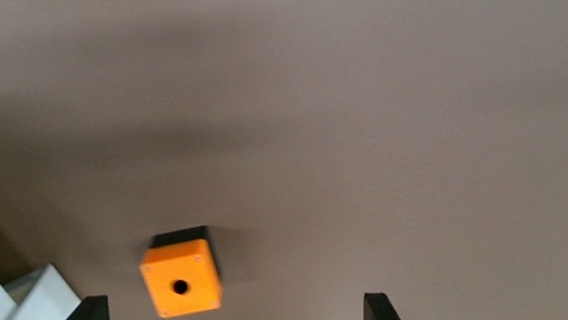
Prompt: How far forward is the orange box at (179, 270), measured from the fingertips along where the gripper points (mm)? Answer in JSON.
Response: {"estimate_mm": 321}

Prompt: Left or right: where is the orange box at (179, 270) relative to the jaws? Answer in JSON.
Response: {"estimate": "left"}

